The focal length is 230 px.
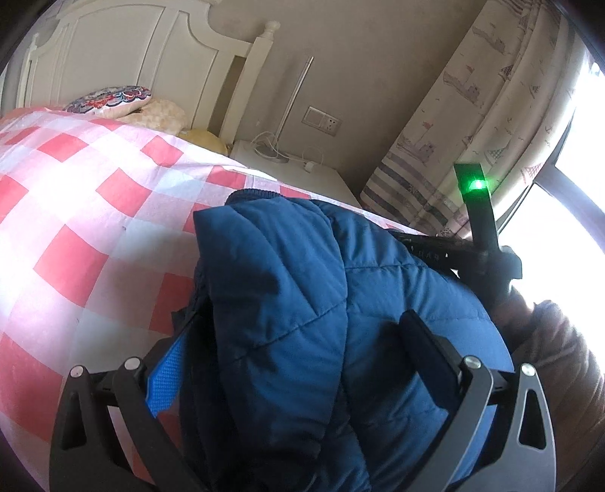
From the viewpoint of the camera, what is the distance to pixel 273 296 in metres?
0.10

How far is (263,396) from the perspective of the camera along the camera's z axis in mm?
82

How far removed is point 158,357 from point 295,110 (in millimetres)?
1026

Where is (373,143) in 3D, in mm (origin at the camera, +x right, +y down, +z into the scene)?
(354, -527, 1031)

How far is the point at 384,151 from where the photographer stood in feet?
3.50

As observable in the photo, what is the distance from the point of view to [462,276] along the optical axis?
0.615ft

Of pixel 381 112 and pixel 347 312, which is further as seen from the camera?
pixel 381 112

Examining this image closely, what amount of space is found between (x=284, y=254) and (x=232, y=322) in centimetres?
4.1

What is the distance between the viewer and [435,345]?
7.9 centimetres

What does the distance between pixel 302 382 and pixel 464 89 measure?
1.09 metres

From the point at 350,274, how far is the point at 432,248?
125 mm

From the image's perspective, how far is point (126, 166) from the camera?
0.20m

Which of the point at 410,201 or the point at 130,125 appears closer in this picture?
the point at 130,125

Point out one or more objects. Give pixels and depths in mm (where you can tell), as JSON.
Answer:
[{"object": "red-and-white checked bed sheet", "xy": [83, 211]}, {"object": "bright window", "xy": [579, 159]}, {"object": "blue quilted puffer jacket", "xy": [302, 287], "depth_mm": 107}, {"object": "green light", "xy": [478, 185], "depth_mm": 173}]

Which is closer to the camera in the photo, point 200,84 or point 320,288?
point 320,288

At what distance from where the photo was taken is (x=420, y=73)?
2.573 ft

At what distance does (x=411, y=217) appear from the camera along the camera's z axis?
31.99 inches

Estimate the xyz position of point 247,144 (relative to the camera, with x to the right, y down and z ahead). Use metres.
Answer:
(-0.226, -0.437, 0.884)
